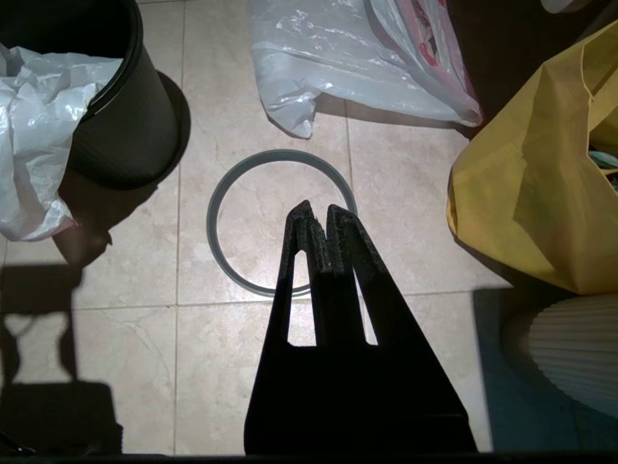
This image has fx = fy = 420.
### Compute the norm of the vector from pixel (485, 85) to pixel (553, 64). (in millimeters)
318

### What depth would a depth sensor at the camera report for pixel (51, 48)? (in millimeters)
611

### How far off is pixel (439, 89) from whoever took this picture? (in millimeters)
663

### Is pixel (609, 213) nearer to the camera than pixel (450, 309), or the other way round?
pixel (609, 213)

